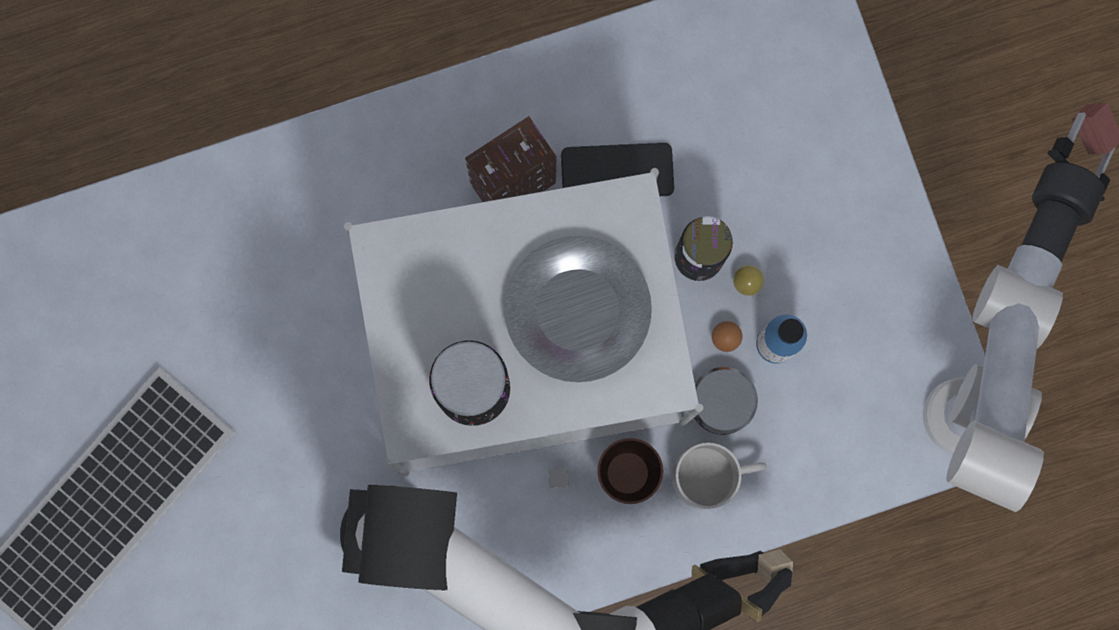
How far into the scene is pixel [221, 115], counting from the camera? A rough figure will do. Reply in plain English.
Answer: The depth is 11 feet.
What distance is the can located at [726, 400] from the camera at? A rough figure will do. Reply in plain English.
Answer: Around 8 feet.
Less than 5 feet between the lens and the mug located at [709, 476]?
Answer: No
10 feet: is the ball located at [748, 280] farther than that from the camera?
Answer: No
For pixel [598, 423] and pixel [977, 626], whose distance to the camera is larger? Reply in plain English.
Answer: The farther one is pixel [977, 626].
